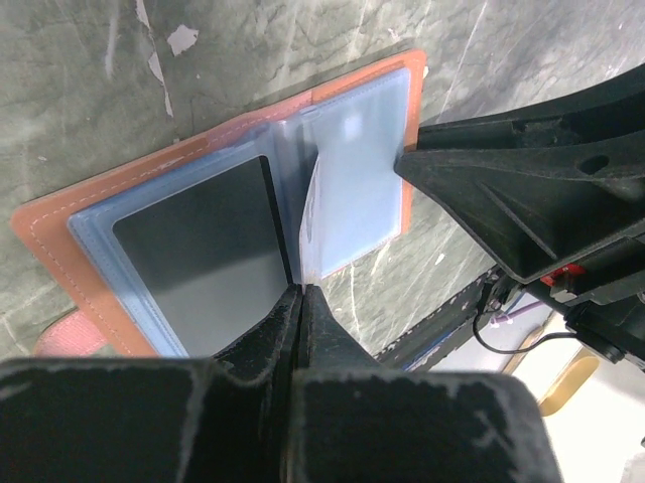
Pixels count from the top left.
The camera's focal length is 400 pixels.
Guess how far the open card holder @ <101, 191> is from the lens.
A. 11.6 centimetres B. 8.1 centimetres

A

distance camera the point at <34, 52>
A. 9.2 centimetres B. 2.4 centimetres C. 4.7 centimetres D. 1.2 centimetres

A

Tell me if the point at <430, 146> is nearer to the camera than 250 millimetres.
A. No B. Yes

B

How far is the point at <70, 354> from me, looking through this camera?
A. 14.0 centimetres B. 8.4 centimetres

A

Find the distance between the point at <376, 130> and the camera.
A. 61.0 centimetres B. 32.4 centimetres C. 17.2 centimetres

C

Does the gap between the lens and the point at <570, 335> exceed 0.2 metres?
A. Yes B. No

A

